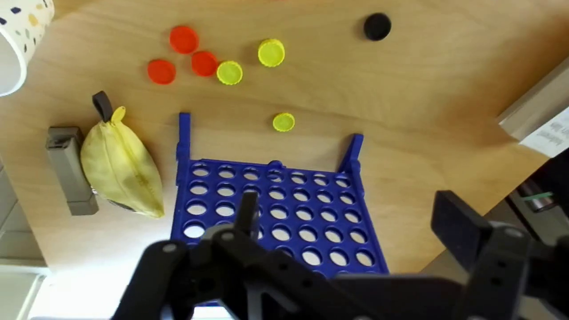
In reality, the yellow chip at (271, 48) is 3.2 centimetres wide.
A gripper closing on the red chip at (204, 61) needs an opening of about 3.1 centimetres.
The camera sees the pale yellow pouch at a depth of 45.1 centimetres.
